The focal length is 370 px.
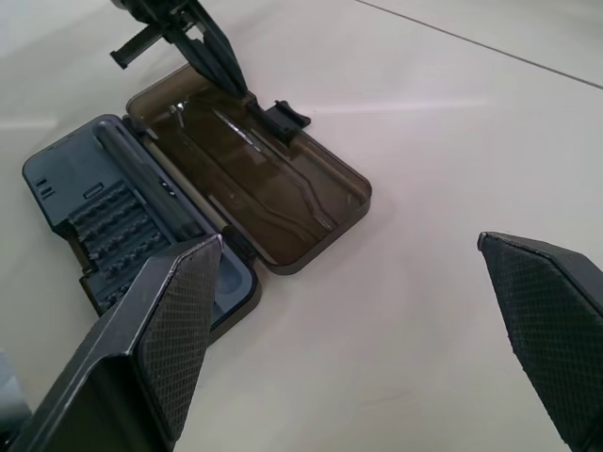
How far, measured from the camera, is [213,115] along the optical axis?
11.57 inches

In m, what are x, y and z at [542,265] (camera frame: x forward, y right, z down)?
(0.076, 0.051, 0.008)

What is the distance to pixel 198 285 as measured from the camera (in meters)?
0.084

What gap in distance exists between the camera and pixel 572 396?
0.067 meters

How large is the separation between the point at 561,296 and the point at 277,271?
0.533 ft

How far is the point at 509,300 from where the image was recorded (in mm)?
89

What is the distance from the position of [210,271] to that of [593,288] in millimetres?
80

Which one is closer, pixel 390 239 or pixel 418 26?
pixel 390 239

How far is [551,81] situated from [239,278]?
278 mm

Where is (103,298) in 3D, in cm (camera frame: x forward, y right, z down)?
(21.2, -11.1, 4.2)

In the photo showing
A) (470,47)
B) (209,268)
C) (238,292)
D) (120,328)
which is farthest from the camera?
(470,47)

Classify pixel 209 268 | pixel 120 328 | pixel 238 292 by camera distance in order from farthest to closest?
pixel 238 292, pixel 209 268, pixel 120 328

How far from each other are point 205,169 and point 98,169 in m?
0.075

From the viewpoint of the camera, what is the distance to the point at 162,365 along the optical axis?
64 mm

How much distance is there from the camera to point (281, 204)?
9.41 inches

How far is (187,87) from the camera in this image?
0.311m

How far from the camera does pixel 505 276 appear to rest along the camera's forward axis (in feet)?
0.297

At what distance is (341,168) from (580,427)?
19.8 centimetres

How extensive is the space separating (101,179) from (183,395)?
22.7 cm

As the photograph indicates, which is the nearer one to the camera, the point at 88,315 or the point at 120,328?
the point at 120,328

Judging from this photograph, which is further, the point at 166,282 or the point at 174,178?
the point at 174,178

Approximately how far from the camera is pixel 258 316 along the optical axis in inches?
8.21

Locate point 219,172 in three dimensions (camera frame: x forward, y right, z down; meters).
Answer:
(0.263, -0.055, -0.037)
